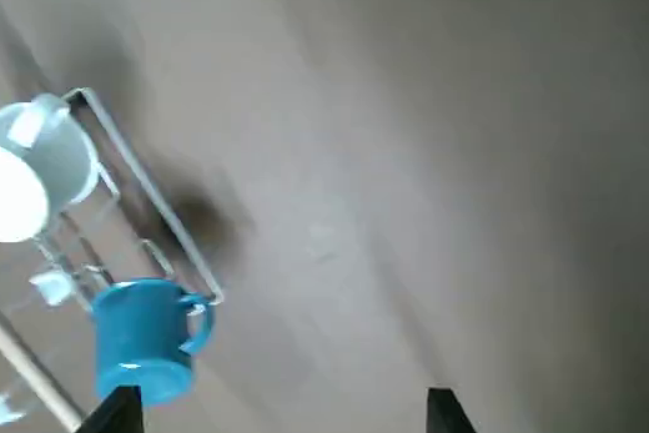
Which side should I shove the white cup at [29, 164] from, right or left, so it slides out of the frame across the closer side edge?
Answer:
right
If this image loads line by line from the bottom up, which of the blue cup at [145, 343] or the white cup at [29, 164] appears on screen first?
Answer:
the blue cup
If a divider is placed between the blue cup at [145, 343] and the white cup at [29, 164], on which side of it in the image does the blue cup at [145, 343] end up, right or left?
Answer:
right
